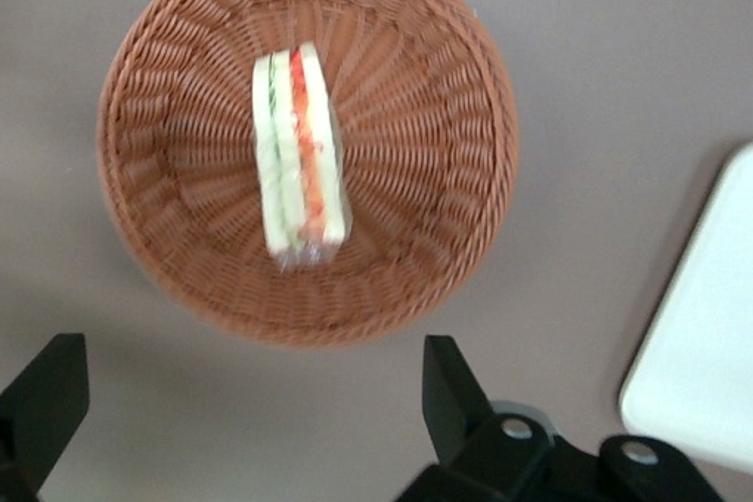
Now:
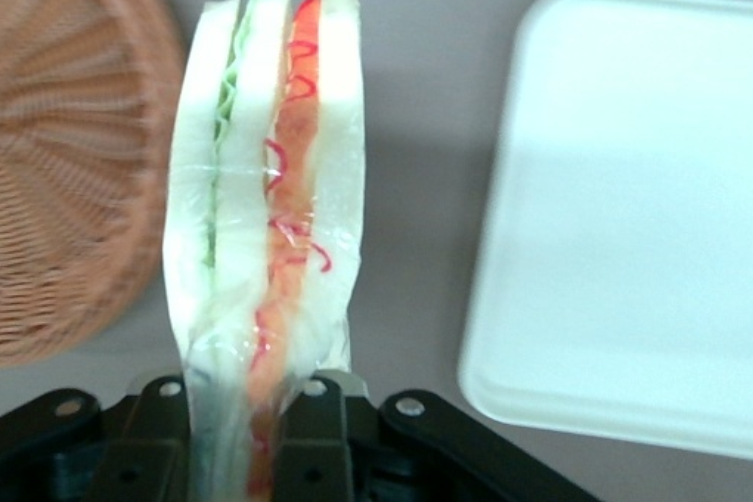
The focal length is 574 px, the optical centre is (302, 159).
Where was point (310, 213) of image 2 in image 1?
out of view
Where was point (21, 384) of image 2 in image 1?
[270, 360]
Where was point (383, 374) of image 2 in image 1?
[560, 391]
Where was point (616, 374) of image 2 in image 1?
[733, 416]
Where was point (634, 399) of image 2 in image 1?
[741, 436]
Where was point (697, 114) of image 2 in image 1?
out of view
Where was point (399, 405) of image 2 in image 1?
on the gripper
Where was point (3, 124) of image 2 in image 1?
hidden
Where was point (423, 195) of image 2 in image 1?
[625, 265]
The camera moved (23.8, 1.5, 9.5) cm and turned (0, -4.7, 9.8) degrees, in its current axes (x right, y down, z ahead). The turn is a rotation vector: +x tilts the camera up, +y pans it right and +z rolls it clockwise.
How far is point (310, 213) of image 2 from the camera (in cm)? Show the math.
Match in image 1: out of view, so can't triangulate
Depth ≈ 13.8 cm
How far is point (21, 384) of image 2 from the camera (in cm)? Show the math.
Match in image 1: (270, 360)
Lens distortion: small
Corrected for the turn = (270, 360) rotated by (0, 4.7, -9.8) degrees = (352, 359)
Shift in x = 352 − 21 = 331 px
Pixels from centre = 352 − 302 = 50 px
Depth = (focal length × move right − pixels from centre × move ahead) / shift = (574 × 23.8 − 50 × 9.5) / 331 = (13661.2 − 475) / 331 = 13186.2 / 331 = 39.8 cm
